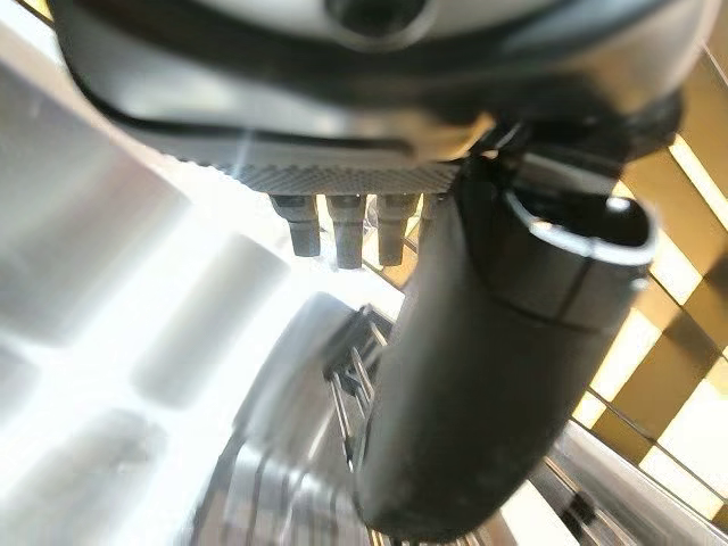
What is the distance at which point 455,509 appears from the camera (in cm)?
7.8

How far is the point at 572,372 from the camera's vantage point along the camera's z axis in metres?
0.058

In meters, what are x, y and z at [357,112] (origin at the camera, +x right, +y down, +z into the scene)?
(-0.003, -0.027, 0.052)

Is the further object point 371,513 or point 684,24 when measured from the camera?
point 371,513

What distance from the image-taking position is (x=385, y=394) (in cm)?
8.1

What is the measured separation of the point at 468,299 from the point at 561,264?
0.015 metres

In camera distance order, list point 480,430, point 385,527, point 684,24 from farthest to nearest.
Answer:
point 385,527 > point 480,430 > point 684,24

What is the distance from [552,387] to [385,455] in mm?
44

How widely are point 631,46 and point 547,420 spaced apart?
5.9 centimetres

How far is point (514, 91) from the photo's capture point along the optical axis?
0.160 feet

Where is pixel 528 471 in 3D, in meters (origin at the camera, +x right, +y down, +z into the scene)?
(0.031, 0.037, 0.071)

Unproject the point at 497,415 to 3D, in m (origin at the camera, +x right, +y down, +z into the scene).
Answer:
(0.021, 0.023, 0.062)

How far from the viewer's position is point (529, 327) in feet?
0.174

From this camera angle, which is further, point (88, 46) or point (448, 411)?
point (448, 411)

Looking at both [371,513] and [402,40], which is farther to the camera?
[371,513]

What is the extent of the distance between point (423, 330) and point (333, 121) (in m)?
0.040

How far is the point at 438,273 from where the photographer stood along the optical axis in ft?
0.201

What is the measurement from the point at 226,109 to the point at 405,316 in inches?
1.93

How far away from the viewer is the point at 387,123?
0.053 meters

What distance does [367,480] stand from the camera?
0.091 meters

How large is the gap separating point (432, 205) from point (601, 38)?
3.8 cm

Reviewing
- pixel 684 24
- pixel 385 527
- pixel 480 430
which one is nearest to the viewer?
pixel 684 24

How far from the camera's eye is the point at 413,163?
0.063 metres
